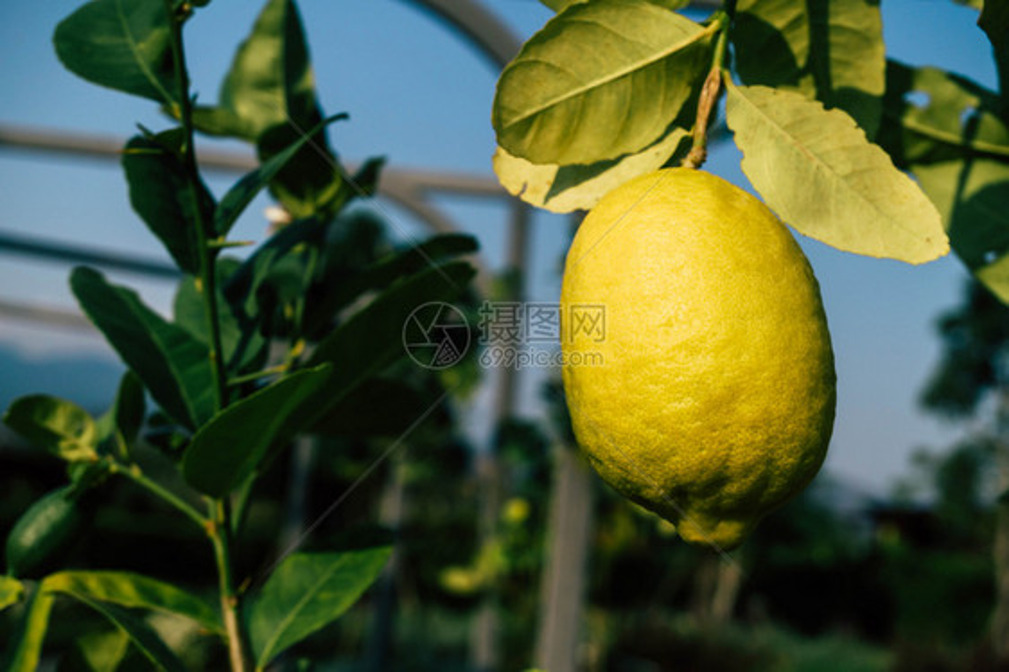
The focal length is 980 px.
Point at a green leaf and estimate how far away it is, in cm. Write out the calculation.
Location: (832, 176)
Opposite edges: (729, 101), (939, 256)
Apparent size = sqrt((939 - 729)^2 + (256 - 101)^2) = 261 px
Real size ≈ 6.3 cm
Depth = focal length * real size / apparent size = 980 * 6.3 / 261 = 23.7 cm
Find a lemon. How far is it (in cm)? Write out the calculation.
Location: (697, 353)
Opposite edges: (658, 173), (737, 543)
Apparent size = sqrt((737 - 658)^2 + (543 - 173)^2) = 378 px
Real size ≈ 9.3 cm
Depth = focal length * real size / apparent size = 980 * 9.3 / 378 = 24.1 cm
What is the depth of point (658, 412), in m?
0.237
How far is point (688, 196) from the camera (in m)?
0.248
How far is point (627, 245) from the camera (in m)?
0.248
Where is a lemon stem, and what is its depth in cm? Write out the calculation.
Location: (708, 96)
Opposite edges: (693, 168), (726, 13)
Apparent size = sqrt((726 - 693)^2 + (168 - 13)^2) = 158 px
Real size ≈ 4.1 cm
Depth = focal length * real size / apparent size = 980 * 4.1 / 158 = 25.4 cm
